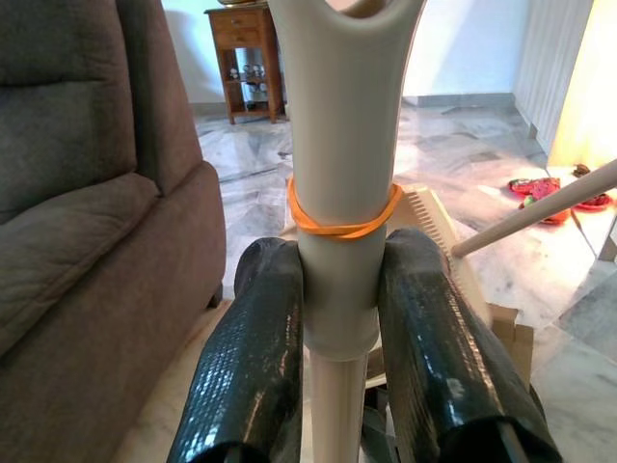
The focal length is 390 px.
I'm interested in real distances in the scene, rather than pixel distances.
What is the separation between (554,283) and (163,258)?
1106 mm

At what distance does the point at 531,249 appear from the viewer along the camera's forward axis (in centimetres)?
132.3

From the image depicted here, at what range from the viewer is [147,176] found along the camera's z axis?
2.780 feet

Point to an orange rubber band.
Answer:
(341, 227)

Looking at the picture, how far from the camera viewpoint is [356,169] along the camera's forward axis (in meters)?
0.073

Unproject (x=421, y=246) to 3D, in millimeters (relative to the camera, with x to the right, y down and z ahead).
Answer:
(25, 4, 87)

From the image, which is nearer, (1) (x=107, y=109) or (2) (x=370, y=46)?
(2) (x=370, y=46)

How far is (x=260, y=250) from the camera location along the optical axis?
0.098 m

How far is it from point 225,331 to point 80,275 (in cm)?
68.3

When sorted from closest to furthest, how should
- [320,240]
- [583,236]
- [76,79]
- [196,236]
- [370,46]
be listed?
[370,46] < [320,240] < [76,79] < [196,236] < [583,236]

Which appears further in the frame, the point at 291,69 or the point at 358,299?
the point at 358,299

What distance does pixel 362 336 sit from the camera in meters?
0.103

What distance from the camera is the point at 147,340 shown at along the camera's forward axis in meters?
0.818

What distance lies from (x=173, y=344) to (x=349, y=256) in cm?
93.8

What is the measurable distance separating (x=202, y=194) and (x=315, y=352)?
909 mm

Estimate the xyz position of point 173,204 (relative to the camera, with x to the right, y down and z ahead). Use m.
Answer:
(-0.302, -0.056, 0.874)

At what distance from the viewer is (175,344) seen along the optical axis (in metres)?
0.935

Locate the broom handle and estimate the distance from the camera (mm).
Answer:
[343,194], 76 mm

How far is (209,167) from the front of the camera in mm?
1020
